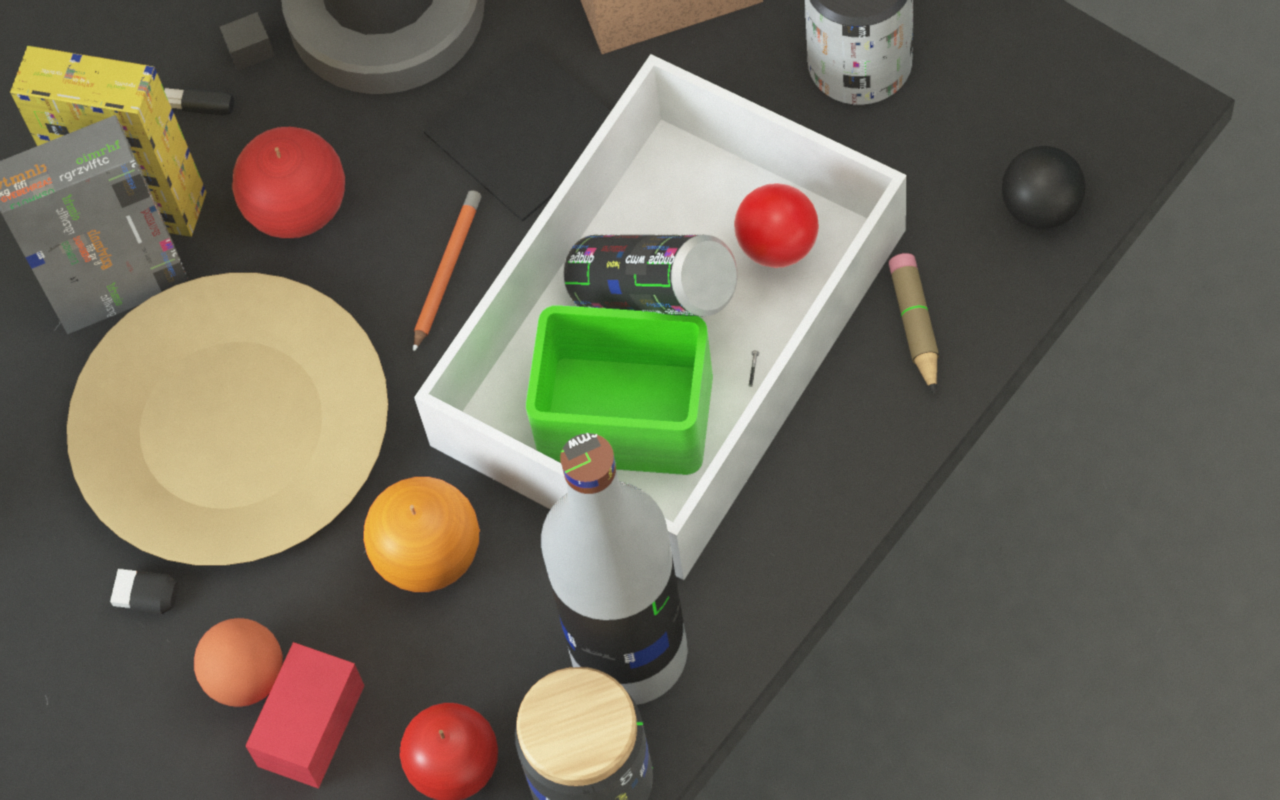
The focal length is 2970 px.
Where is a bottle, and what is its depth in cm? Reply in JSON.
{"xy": [614, 574], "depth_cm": 173.6}
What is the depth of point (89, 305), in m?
2.045
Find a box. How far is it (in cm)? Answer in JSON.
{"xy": [88, 224], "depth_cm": 196.1}
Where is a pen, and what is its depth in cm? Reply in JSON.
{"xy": [446, 267], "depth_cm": 205.5}
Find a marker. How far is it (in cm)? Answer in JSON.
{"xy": [915, 316], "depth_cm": 200.1}
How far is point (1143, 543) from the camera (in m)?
2.607
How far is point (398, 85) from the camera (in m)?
2.119
